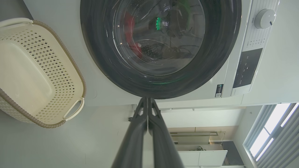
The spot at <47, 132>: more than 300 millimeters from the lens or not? yes
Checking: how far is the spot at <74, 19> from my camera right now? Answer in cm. 35.2
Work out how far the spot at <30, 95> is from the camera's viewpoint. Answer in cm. 37.1
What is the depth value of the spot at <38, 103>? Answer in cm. 35.3
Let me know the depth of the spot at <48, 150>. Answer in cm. 43.9
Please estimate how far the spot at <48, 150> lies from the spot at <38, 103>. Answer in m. 0.228
